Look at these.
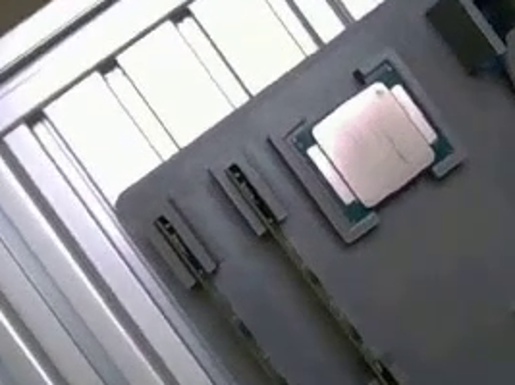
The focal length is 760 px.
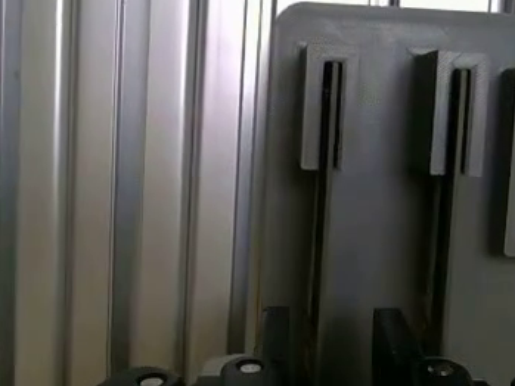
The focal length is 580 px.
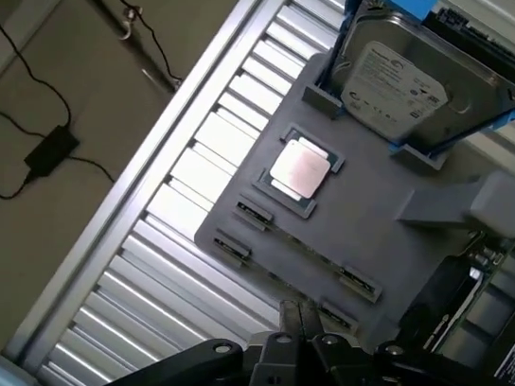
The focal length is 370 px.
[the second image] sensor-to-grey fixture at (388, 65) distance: 17.9 cm.
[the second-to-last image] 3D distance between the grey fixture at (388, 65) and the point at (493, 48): 3.4 cm.
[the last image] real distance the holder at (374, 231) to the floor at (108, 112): 110.8 cm.
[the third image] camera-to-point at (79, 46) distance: 124.7 cm.
